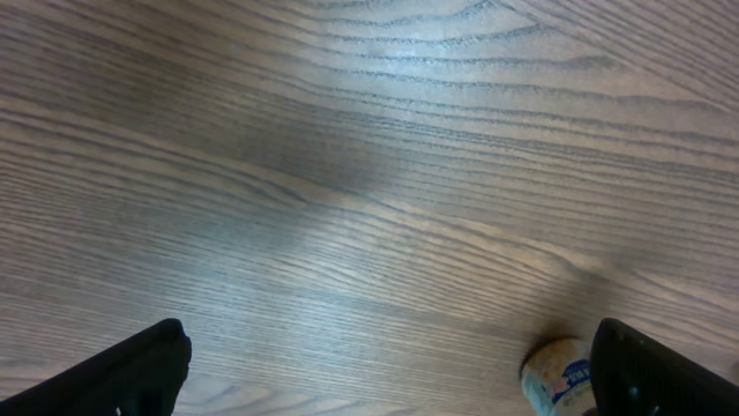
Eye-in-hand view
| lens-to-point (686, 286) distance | 29.7 centimetres |
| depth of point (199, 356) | 25.3 centimetres |
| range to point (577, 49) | 21.2 centimetres |
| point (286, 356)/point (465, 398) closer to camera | point (286, 356) |
